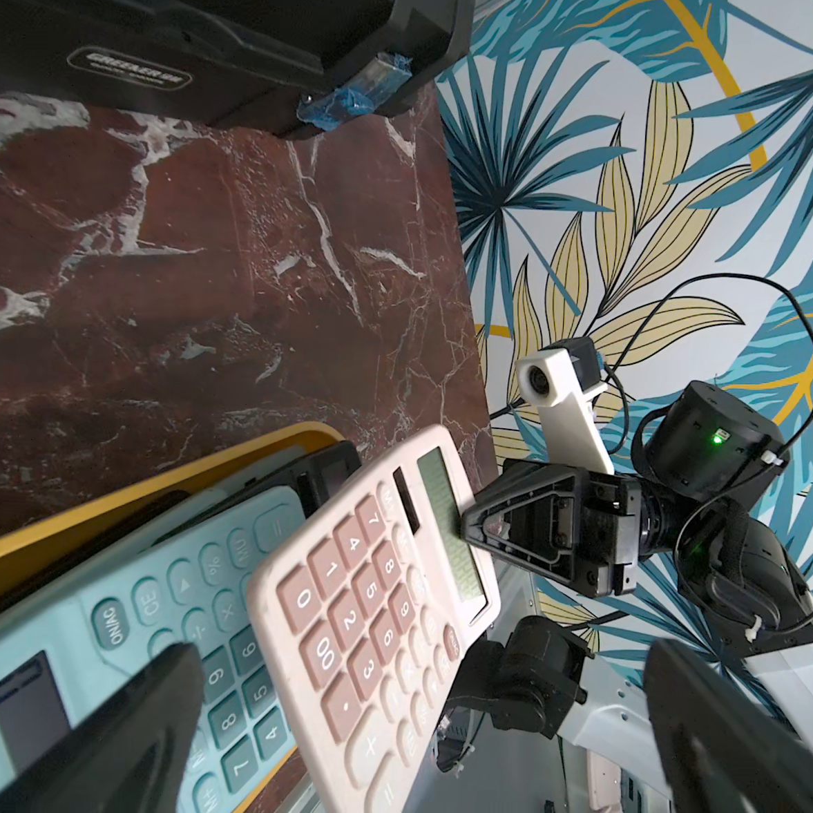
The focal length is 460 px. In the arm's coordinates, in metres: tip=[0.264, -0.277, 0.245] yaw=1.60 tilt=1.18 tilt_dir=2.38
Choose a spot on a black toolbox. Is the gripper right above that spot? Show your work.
Black toolbox: pixel (213, 54)
Spot straight below the gripper: (72, 602)
Gap right in the image ≈ 0.014 m
Gap up in the image ≈ 0.229 m
Image right, in the arm's axes = (cos(yaw), sin(yaw)) = (cos(1.60), sin(1.60)) = (-0.029, 1.000)
Image up, in the arm's axes = (-sin(yaw), cos(yaw)) = (-1.000, -0.029)
Move = gap right × image right + gap up × image up = 0.014 × (-0.029, 1.000) + 0.229 × (-1.000, -0.029) = (-0.229, 0.007) m
Target = tip + move = (0.264, -0.277) + (-0.229, 0.007) = (0.035, -0.270) m
Length of the move = √((-0.229)² + 0.007²) = 0.229 m
Lined up (within 0.02 m)? 0.229 ≥ 0.02, so no
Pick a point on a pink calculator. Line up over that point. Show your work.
Pink calculator: pixel (375, 598)
Spot straight below the gripper: (72, 602)
Gap right in the image ≈ 0.080 m
Gap up in the image ≈ -0.004 m
Image right, in the arm's axes = (cos(yaw), sin(yaw)) = (cos(1.60), sin(1.60)) = (-0.029, 1.000)
Image up, in the arm's axes = (-sin(yaw), cos(yaw)) = (-1.000, -0.029)
Move = gap right × image right + gap up × image up = 0.080 × (-0.029, 1.000) + (-0.004) × (-1.000, -0.029) = (0.002, 0.080) m
Target = tip + move = (0.264, -0.277) + (0.002, 0.080) = (0.266, -0.197) m
Length of the move = √(0.002² + 0.080²) = 0.080 m
Lined up already (within 0.02 m)? 0.080 ≥ 0.02, so no
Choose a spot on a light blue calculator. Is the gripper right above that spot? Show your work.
Light blue calculator: pixel (39, 667)
Spot straight below the gripper: (72, 602)
Gap right in the image ≈ -0.008 m
Gap up in the image ≈ -0.019 m
Image right, in the arm's axes = (cos(yaw), sin(yaw)) = (cos(1.60), sin(1.60)) = (-0.029, 1.000)
Image up, in the arm's axes = (-sin(yaw), cos(yaw)) = (-1.000, -0.029)
Move = gap right × image right + gap up × image up = -0.008 × (-0.029, 1.000) + (-0.019) × (-1.000, -0.029) = (0.019, -0.007) m
Target = tip + move = (0.264, -0.277) + (0.019, -0.007) = (0.283, -0.284) m
Length of the move = √(0.019² + (-0.007)²) = 0.02025 m
Lined up (within 0.02 m)? 0.02025 ≥ 0.02, so no
